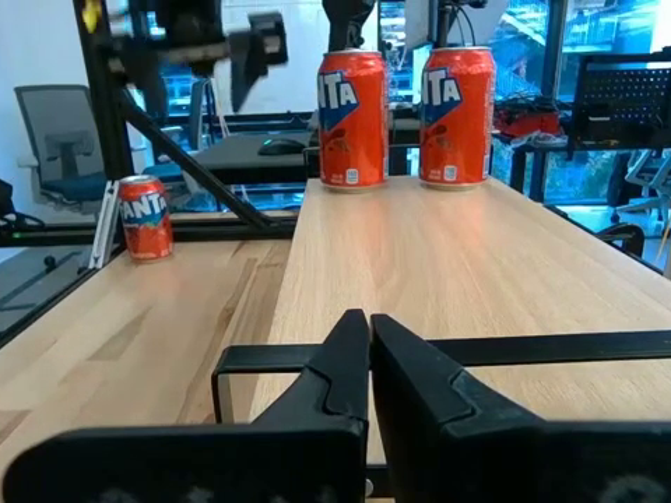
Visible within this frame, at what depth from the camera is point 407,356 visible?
7.9 cm

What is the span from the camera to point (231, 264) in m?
0.666

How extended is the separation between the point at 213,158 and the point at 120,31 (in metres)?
0.819

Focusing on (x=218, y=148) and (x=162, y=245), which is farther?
(x=218, y=148)

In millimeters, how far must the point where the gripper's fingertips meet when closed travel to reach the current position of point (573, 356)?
97

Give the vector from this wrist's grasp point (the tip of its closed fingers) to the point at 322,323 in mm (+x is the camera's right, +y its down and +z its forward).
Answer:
(-16, 13, 89)

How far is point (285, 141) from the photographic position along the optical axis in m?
1.288

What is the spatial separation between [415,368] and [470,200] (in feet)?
1.099

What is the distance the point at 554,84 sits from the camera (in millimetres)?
3127

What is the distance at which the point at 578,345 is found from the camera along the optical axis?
172 millimetres

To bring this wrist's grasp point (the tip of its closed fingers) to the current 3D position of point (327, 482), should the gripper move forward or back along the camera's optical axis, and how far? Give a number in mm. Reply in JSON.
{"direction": "back", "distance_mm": 74}

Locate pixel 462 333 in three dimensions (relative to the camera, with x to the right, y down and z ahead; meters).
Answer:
(0.052, 0.034, 0.186)

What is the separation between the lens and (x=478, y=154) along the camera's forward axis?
41.3 centimetres

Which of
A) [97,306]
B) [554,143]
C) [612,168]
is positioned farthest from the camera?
[612,168]

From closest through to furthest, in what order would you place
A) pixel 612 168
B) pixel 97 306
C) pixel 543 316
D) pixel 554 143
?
pixel 543 316 < pixel 97 306 < pixel 554 143 < pixel 612 168

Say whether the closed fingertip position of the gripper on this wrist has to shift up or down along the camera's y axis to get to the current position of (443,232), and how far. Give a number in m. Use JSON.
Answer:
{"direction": "up", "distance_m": 0.032}

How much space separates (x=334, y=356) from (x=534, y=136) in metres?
2.253

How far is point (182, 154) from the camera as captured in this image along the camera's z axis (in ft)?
2.380

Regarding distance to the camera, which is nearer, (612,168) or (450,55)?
(450,55)

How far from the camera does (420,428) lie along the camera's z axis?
6.6 centimetres

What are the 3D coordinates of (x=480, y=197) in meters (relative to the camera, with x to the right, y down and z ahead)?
(0.127, -0.047, 0.398)

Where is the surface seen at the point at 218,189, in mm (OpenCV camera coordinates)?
(-193, -103, 747)

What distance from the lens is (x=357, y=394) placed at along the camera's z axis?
0.065m

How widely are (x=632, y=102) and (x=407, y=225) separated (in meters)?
2.035

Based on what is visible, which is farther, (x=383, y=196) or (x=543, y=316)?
(x=383, y=196)

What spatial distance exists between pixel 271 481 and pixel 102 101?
77.9cm

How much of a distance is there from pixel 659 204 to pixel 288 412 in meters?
4.283
